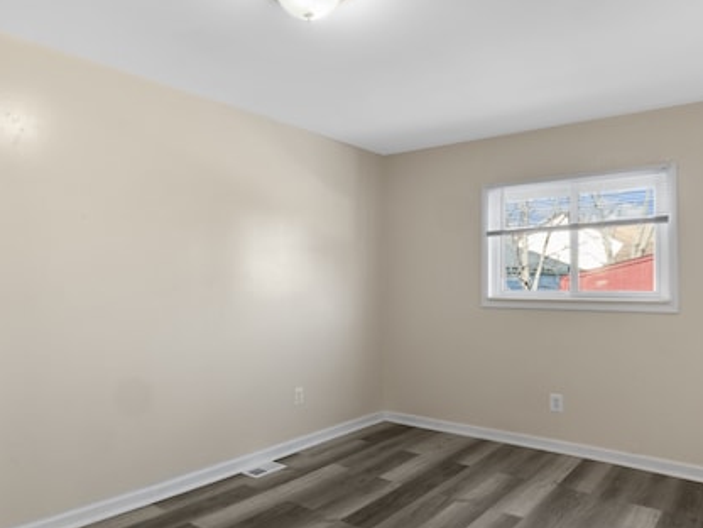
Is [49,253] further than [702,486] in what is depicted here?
No

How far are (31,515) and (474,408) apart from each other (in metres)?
3.25

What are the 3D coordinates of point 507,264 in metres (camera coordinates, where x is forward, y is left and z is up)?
(4.54, -1.21, -0.01)

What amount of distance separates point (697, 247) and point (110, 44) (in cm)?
364

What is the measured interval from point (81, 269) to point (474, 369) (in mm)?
3108

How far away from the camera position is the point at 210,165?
11.1 ft

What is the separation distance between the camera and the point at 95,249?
2.72 m

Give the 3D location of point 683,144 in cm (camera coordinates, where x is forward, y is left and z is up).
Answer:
(381, -208, 75)

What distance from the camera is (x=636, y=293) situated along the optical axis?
3.99 meters

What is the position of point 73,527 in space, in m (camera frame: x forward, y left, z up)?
(2.55, 1.37, -1.30)

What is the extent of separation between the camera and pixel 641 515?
310 cm

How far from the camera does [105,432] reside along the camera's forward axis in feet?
8.95

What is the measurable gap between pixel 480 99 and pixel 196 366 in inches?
94.7

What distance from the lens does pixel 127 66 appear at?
9.22 ft

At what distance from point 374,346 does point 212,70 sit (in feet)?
9.31

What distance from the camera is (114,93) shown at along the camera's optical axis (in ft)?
9.26

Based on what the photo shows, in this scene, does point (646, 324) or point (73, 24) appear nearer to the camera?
point (73, 24)

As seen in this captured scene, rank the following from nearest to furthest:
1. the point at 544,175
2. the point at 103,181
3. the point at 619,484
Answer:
the point at 103,181 < the point at 619,484 < the point at 544,175

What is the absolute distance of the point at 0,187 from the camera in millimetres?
2327

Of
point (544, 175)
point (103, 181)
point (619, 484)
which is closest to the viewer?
point (103, 181)

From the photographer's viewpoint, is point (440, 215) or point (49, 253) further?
point (440, 215)

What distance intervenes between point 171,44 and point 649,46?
2297mm

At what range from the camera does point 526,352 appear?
433 cm
